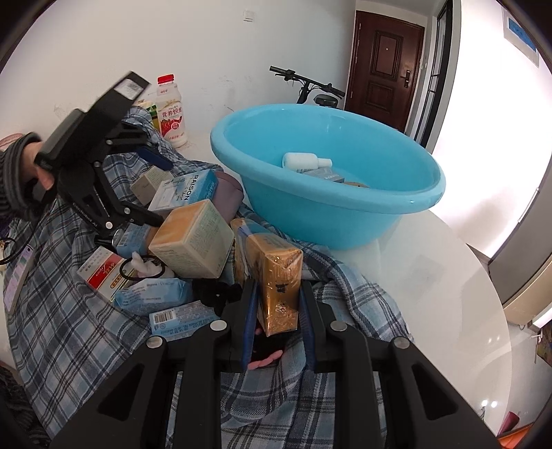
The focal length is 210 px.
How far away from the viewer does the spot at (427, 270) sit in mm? The camera is 240 mm from the spot at (427, 270).
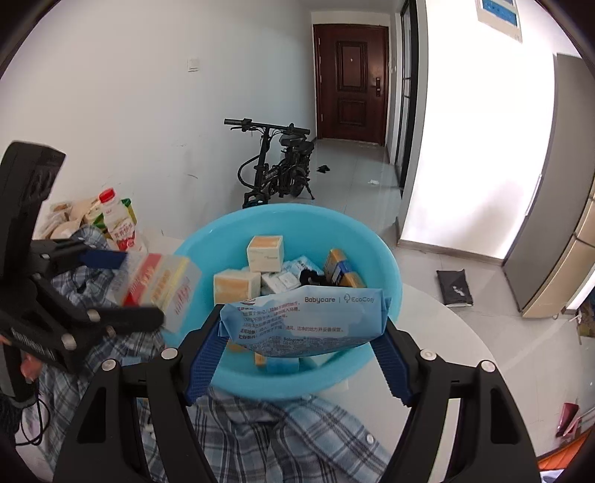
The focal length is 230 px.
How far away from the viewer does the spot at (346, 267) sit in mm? The camera is 327 mm from the spot at (346, 267).
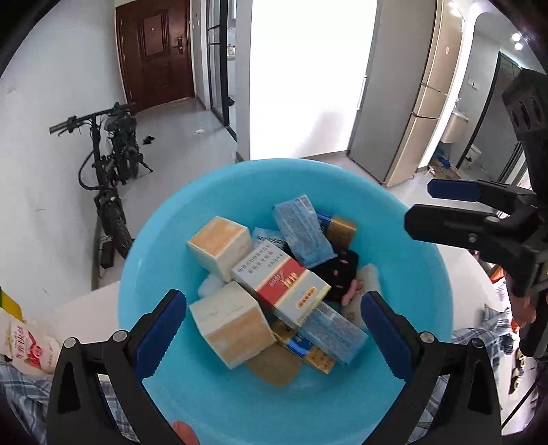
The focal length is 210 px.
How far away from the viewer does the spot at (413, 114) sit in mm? The camera is 1038 mm from the spot at (413, 114).
